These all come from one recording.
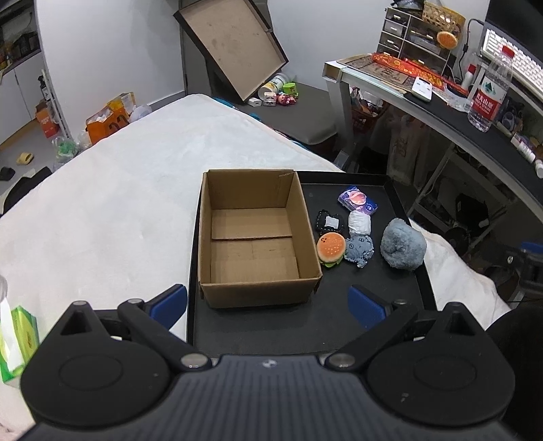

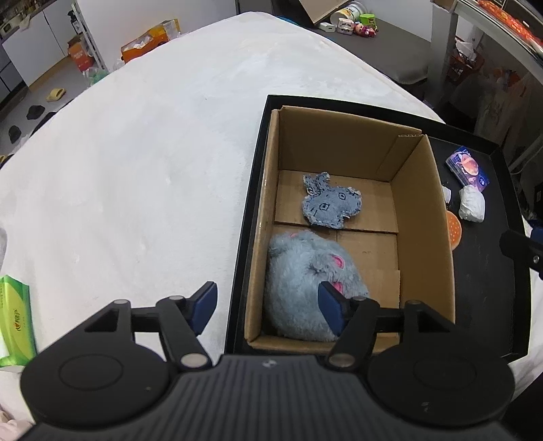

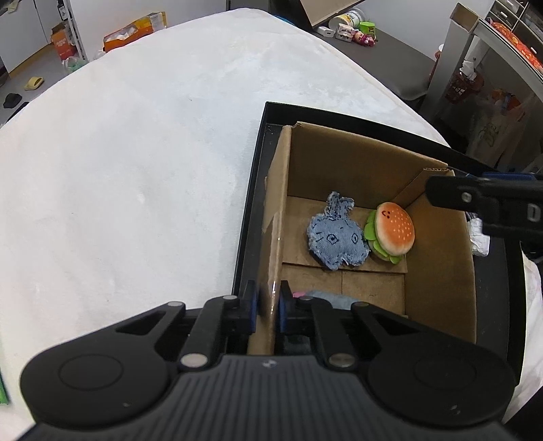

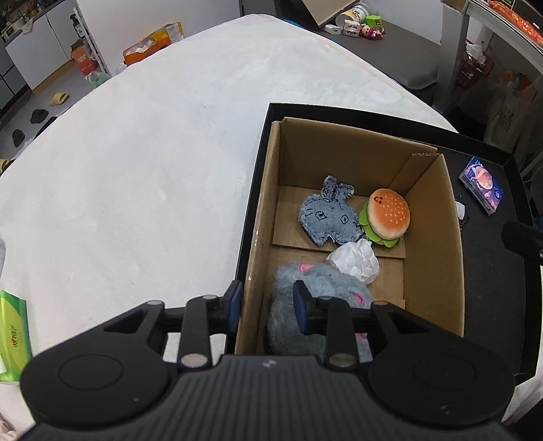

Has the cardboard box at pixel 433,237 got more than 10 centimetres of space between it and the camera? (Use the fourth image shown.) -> yes
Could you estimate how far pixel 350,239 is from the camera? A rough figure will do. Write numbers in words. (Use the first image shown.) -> forty-four centimetres
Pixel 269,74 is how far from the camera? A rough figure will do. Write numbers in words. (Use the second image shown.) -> thirty-eight centimetres
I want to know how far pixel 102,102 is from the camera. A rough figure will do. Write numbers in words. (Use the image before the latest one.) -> thirty centimetres
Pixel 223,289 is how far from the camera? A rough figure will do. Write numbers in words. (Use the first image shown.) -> twenty-nine centimetres
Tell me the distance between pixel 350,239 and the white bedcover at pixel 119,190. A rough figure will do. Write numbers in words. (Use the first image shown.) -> forty-nine centimetres
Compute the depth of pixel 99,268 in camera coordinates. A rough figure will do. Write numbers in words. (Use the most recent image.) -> twenty-five centimetres
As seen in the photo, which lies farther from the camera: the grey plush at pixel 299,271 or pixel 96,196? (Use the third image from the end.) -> pixel 96,196
